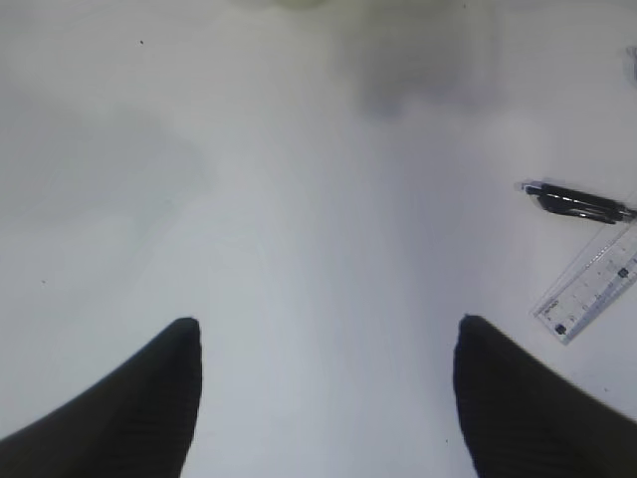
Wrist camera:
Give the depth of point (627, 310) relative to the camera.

Approx. 30.5cm.

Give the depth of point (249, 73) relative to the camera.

Approx. 29.7cm.

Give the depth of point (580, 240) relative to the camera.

Approx. 30.2cm.

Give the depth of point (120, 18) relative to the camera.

Approx. 29.5cm.

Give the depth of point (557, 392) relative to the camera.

Approx. 8.3cm.

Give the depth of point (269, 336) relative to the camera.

Approx. 30.7cm.

